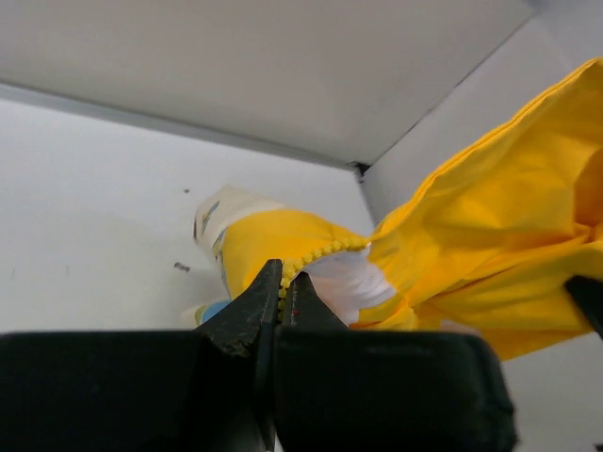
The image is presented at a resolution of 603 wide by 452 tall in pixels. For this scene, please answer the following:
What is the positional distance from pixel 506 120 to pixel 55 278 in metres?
0.93

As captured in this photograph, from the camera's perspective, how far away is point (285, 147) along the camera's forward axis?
3.201 ft

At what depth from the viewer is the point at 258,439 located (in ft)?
0.26

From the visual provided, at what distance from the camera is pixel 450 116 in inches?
37.52

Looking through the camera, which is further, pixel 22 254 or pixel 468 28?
pixel 468 28

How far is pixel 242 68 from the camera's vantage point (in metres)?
0.74

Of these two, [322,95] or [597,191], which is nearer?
[597,191]

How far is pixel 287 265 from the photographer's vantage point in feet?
0.46

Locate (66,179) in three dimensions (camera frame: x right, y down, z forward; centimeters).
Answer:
(-39.1, -8.3, 61.0)

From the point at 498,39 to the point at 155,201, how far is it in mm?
823

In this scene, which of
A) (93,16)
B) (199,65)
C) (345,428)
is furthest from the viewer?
(199,65)

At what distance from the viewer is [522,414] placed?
2.538 feet

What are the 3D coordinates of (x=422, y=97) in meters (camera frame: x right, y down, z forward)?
(0.311, -0.339, 0.946)

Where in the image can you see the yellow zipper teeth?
(324, 250)

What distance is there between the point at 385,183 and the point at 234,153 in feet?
1.62

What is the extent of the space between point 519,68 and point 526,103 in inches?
3.33

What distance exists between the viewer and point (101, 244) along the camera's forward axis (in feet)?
1.94

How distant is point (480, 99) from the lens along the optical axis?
0.89 m
